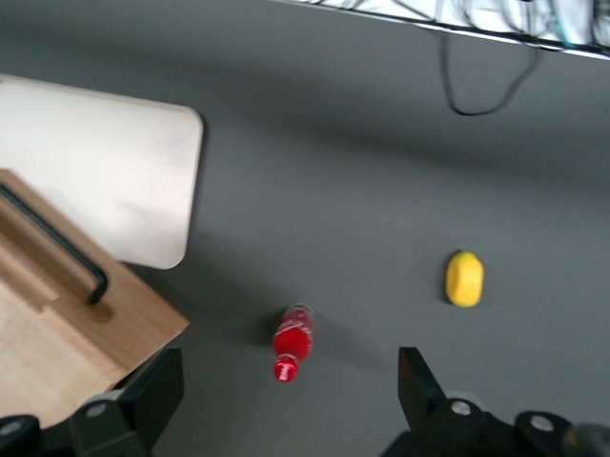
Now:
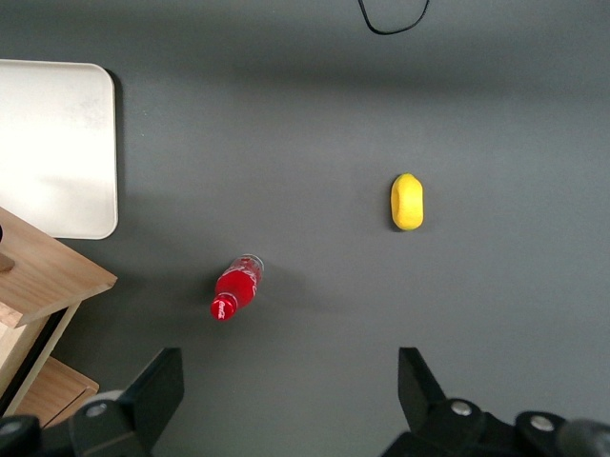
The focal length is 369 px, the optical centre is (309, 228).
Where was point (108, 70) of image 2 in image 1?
[200, 115]
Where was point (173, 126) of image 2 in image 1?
[250, 173]
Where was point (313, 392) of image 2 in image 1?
[342, 445]
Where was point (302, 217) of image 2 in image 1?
[359, 276]
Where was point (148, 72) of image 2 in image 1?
[235, 121]
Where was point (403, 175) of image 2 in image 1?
[464, 253]
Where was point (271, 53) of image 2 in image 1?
[353, 119]
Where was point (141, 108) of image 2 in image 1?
[223, 153]
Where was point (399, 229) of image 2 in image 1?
[452, 303]
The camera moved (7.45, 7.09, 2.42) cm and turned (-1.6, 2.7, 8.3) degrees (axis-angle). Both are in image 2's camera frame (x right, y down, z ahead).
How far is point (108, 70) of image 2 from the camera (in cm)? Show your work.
Match in image 1: (200, 115)
Lens distortion: small
Corrected for the turn = (200, 115) rotated by (1.6, -2.7, -8.3) degrees = (163, 120)
Parallax in x = 163 - 108 = 55 px
Pixels from centre = 163 - 309 = -146 px
Depth = (focal length * move right - pixels from centre * move ahead) / parallax = (369 * 7.45 - (-146) * 2.42) / 55 = (2749.05 - (-353.32)) / 55 = 3102.37 / 55 = 56.4 cm
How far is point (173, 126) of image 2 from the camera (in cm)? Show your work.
Match in image 1: (250, 173)
Lens distortion: small
Corrected for the turn = (250, 173) rotated by (1.6, -2.7, -8.3) degrees = (224, 172)
Parallax in x = 224 - 173 = 51 px
Pixels from centre = 224 - 309 = -85 px
Depth = (focal length * move right - pixels from centre * move ahead) / parallax = (369 * 7.45 - (-85) * 2.42) / 51 = (2749.05 - (-205.7)) / 51 = 2954.75 / 51 = 57.9 cm
